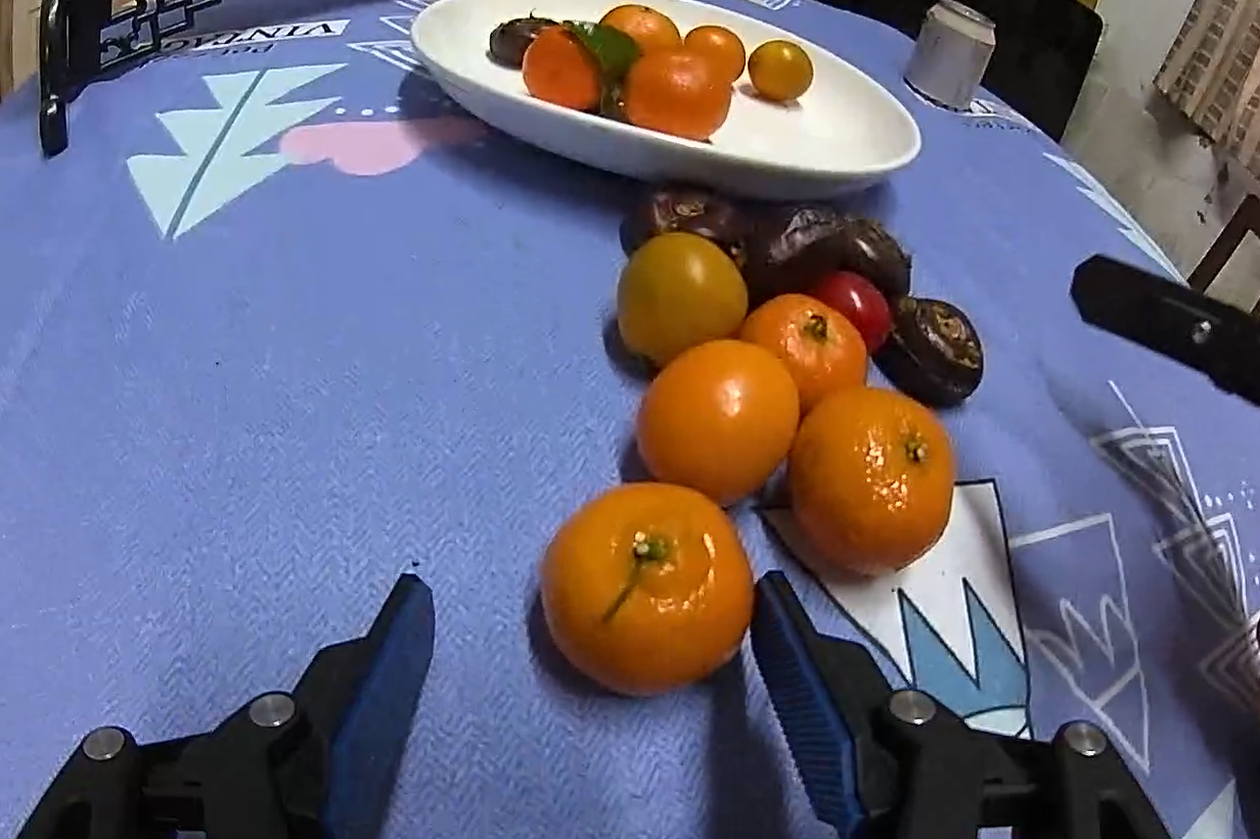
Suppose a person claims the red cherry tomato at (851, 294) is closer to the lens than the orange at (646, 576). Is that person right or wrong?
=> wrong
If the red cherry tomato at (851, 294) slid sideways at a constant speed, which way, right or left, would get it out of the photo later?
=> left
Of the statements the orange at (646, 576) is nearer or the dark brown fruit at (931, 355) is nearer, regarding closeness to the lens, which one holds?
=> the orange is nearer
To slip past the dark brown fruit at (931, 355) without contact, should the gripper travel along the left or right part of the frame?
=> left
Which side of the image has the dark brown fruit at (931, 355) in it, right or left?
=> right
Which side edge, right or left, could the white plate at (828, 142) reach only after the longer sideways trip?
=> left
